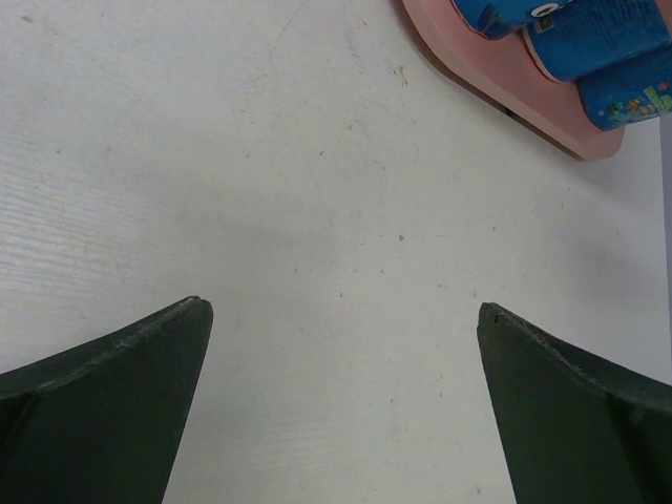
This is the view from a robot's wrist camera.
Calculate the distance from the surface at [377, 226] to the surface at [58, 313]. My estimate is 19.5cm.
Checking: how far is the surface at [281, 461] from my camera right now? Approximately 25.5cm.
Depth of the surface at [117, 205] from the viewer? Maybe 22.0cm.
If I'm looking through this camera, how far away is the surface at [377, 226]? Close to 31.8cm.
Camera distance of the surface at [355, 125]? 31.5cm from the camera.
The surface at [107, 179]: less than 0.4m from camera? yes
